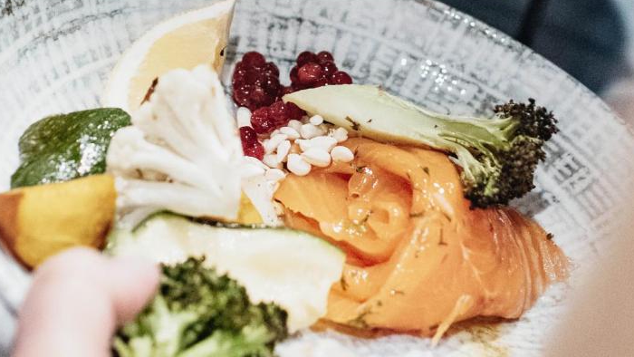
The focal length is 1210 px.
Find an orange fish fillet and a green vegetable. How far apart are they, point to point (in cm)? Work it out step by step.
Orange fish fillet: at (417, 242), depth ≈ 37.8 cm
Green vegetable: at (461, 137), depth ≈ 41.4 cm
Gap in the image plane ≈ 3.5 cm
Depth gap = 41.4 − 37.8 = 3.6 cm
Total distance = √(gap in the image plane² + depth gap²) = √(3.5² + 3.6²) = 5.0 cm
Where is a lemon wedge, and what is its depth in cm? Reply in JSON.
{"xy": [168, 53], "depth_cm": 41.5}
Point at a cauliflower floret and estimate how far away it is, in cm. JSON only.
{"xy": [186, 155], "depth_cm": 37.3}
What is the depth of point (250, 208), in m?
0.383
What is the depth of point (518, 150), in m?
0.404
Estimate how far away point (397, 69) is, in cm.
45.1
